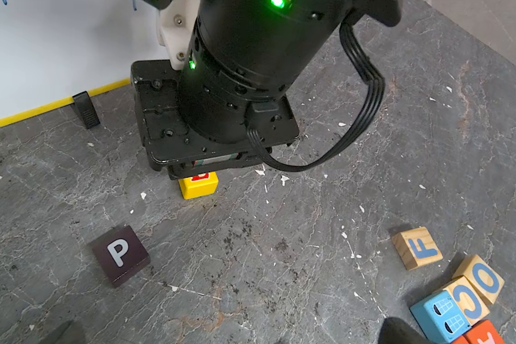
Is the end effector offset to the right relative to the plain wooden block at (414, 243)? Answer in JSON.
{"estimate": false}
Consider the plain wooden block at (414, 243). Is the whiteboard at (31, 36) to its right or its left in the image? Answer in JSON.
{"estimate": "left"}
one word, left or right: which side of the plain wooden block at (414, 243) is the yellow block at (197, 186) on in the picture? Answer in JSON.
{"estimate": "left"}
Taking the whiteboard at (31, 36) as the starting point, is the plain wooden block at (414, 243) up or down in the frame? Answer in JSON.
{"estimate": "down"}
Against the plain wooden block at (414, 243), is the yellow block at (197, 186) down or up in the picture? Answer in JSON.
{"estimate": "up"}
